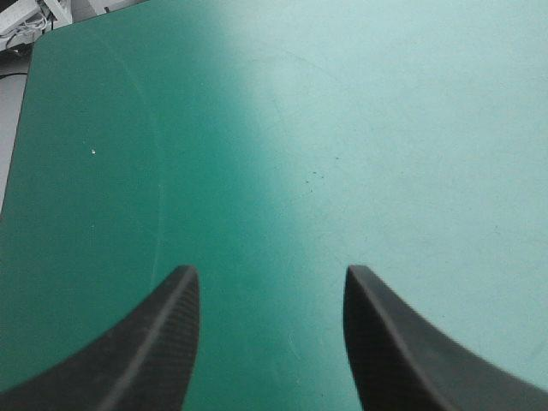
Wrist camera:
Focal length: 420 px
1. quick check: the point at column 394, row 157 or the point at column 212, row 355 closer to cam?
the point at column 212, row 355
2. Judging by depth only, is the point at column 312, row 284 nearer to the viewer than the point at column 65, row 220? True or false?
true
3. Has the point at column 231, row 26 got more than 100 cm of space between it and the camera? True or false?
false
